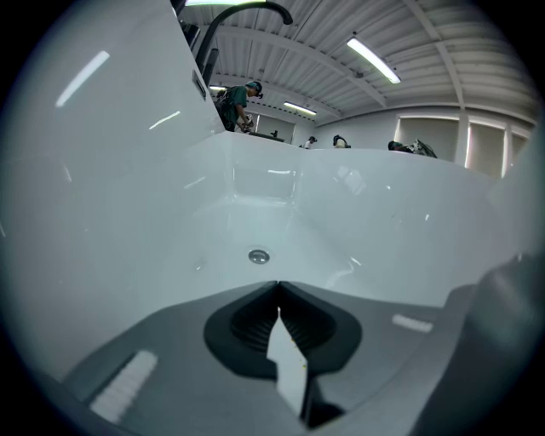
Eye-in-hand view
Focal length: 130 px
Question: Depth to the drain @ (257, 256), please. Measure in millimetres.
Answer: 390 mm.

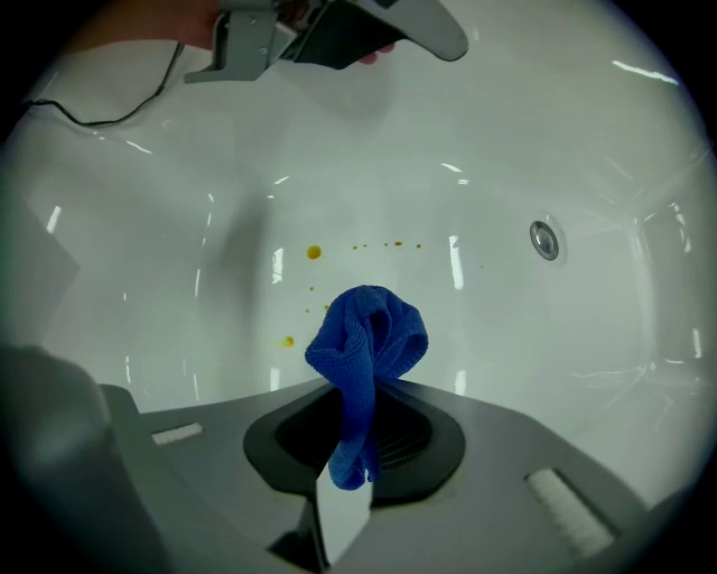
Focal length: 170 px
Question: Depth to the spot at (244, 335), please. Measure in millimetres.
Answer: 190 mm.

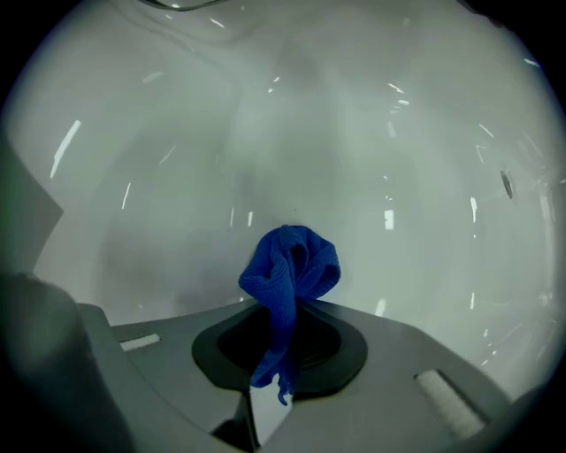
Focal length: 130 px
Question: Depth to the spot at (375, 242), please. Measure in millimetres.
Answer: 112 mm.

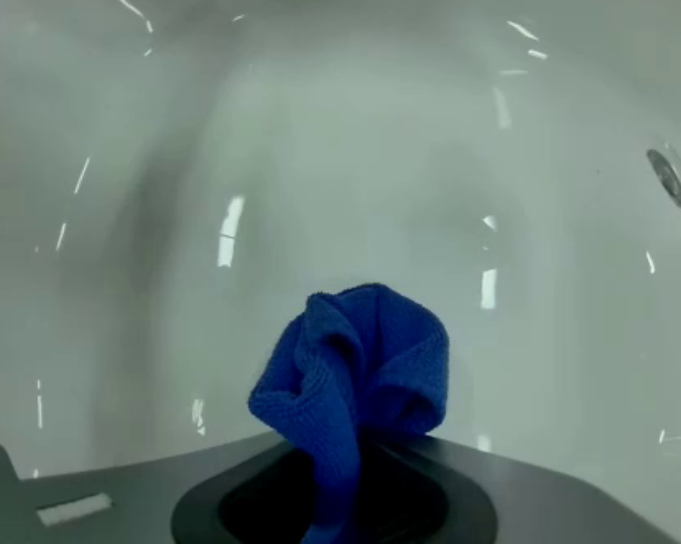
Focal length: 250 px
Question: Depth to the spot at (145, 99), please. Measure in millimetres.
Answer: 173 mm.

